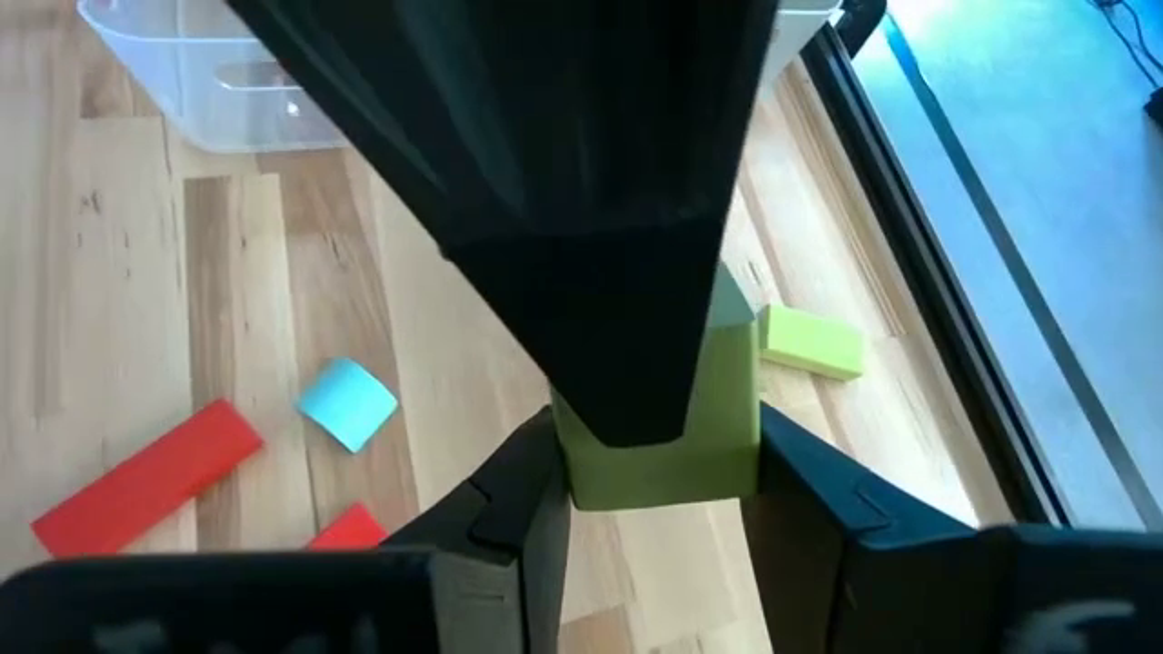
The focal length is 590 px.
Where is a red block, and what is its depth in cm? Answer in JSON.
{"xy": [168, 473], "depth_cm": 23.3}
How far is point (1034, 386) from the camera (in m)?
1.519
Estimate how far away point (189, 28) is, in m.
0.331
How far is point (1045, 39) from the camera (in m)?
2.184
